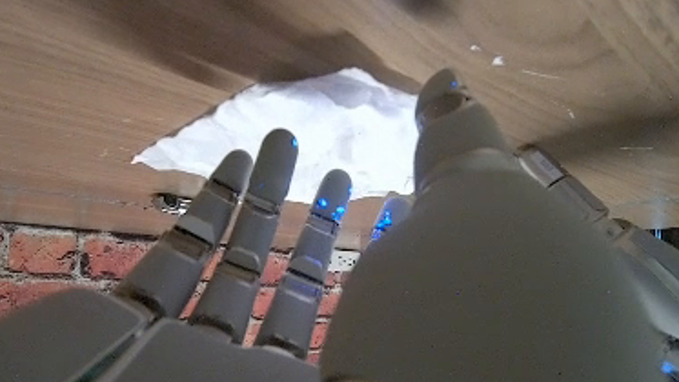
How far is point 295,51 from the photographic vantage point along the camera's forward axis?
16.3 centimetres

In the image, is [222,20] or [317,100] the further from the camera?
[317,100]

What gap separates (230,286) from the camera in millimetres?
110

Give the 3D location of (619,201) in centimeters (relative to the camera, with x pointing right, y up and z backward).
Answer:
(27.0, -1.2, -41.5)

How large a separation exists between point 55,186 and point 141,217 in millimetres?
167

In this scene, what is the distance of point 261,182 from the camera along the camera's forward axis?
130mm

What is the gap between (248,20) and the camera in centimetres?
14.4

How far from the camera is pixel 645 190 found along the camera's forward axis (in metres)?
0.372

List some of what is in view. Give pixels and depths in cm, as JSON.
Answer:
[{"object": "tissue", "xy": [286, 111], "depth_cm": 19.0}]

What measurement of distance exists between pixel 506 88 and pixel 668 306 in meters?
0.121

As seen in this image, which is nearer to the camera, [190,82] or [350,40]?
[350,40]

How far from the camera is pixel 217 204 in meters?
0.119

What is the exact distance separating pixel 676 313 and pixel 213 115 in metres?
0.238

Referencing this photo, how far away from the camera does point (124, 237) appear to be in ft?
2.206

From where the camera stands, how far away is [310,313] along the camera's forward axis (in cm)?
11.4

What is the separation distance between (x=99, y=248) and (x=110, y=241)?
0.066 feet

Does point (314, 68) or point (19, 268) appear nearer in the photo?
point (314, 68)

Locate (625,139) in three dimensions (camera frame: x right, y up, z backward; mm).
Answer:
(166, 26, -256)
